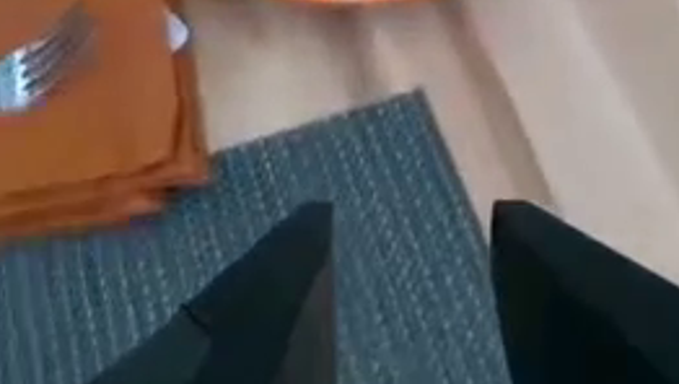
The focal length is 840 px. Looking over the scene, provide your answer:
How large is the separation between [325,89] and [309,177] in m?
0.041

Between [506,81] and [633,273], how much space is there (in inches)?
10.68

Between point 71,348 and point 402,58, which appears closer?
point 71,348

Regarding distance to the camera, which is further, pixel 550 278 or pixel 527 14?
pixel 527 14

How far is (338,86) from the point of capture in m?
0.350

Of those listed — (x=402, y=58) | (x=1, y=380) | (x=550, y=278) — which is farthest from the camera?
(x=402, y=58)

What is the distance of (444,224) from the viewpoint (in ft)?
1.063

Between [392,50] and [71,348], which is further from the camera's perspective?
[392,50]

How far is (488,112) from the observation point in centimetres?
34.3

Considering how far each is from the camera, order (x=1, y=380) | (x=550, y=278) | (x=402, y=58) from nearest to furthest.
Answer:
(x=550, y=278) < (x=1, y=380) < (x=402, y=58)

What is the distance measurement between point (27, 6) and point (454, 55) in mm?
184

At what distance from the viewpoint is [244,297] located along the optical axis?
0.078m

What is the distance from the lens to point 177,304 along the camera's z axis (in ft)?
1.034

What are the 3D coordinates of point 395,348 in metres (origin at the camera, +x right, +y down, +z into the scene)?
(0.020, 0.055, 0.306)

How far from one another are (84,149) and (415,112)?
0.436 feet

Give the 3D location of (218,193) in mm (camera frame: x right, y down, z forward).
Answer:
(-48, 0, 333)

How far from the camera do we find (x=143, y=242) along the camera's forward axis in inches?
12.79

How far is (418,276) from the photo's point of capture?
0.316 meters

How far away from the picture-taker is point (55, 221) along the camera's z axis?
1.065 ft

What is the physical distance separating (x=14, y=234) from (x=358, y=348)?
13.9 centimetres

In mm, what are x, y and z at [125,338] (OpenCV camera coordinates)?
(-77, 52, 310)

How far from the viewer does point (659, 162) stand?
0.330 metres
